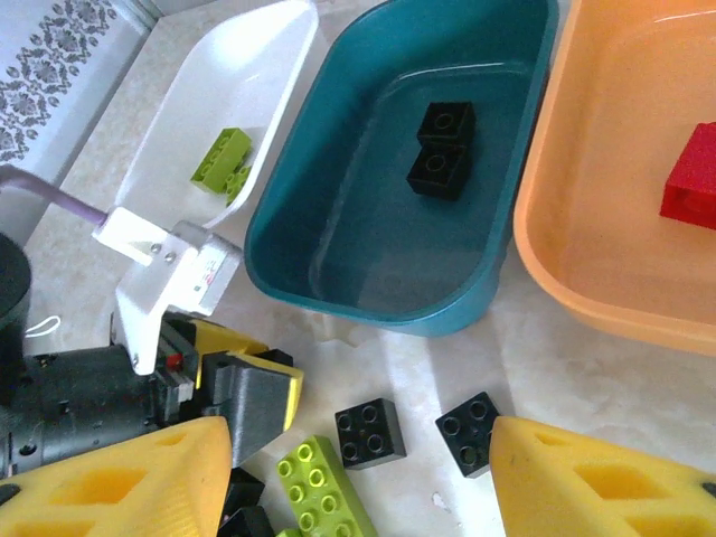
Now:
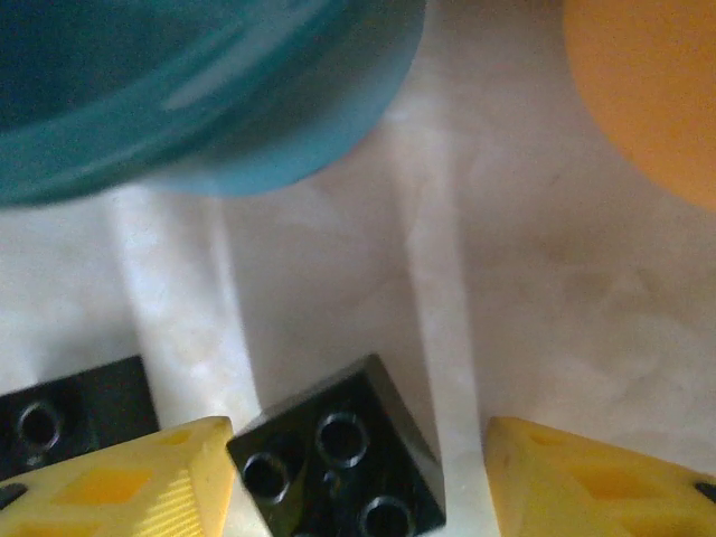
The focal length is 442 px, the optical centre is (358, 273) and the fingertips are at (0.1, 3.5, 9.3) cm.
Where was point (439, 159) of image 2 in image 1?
[511, 322]
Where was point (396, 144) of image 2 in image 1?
[494, 318]
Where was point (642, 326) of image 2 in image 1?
[601, 381]
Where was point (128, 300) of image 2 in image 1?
[389, 381]
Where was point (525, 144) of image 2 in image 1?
[543, 315]
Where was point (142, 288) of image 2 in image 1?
[396, 376]
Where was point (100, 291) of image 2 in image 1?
[378, 377]
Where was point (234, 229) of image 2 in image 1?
[433, 350]
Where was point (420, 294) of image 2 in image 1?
[508, 372]
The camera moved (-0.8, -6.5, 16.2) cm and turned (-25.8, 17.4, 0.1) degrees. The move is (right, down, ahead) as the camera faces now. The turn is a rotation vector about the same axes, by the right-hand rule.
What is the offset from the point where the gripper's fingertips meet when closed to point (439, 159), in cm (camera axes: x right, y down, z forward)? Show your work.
Same point in image 1: (511, 322)
Lens distortion: small
Corrected for the turn = (511, 322) rotated by (25.8, -17.4, -0.1) degrees = (373, 118)
Parallax in x = 373 - 439 = -66 px
Pixels from centre = 373 - 358 = 15 px
Depth = (focal length * move right - pixels from centre * move ahead) / parallax = (442 * (-0.8) - 15 * 16.2) / (-66) = (-353.6 - 243) / (-66) = -596.6 / (-66) = 9.0 cm
Right of the camera = (x - centre x) * depth / focal length = (439 - 358) * 9.0 / 442 = 1.6 cm
Down from the camera = (y - centre y) * depth / focal length = (159 - 273) * 9.0 / 442 = -2.3 cm
Offset = (right, down, depth) - fingertips = (1.6, -2.3, 9.0) - (0.1, 3.5, 9.3) = (1.5, -5.8, -0.3) cm
Would closing now pinch that exact spot? no
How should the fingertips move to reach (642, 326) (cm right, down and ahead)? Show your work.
Same point in image 1: (601, 381)
Lens distortion: small
Corrected for the turn = (601, 381) rotated by (25.8, -17.4, -0.1) degrees = (445, 176)
Parallax in x = 445 - 642 = -197 px
Pixels from centre = 445 - 358 = 87 px
Depth = (focal length * move right - pixels from centre * move ahead) / parallax = (442 * (-0.8) - 87 * 16.2) / (-197) = (-353.6 - 1409.4) / (-197) = -1763 / (-197) = 8.9 cm
Right of the camera = (x - centre x) * depth / focal length = (642 - 358) * 8.9 / 442 = 5.7 cm
Down from the camera = (y - centre y) * depth / focal length = (326 - 273) * 8.9 / 442 = 1.1 cm
Offset = (right, down, depth) - fingertips = (5.7, 1.1, 8.9) - (0.1, 3.5, 9.3) = (5.6, -2.4, -0.4) cm
Would closing now pinch that exact spot? no
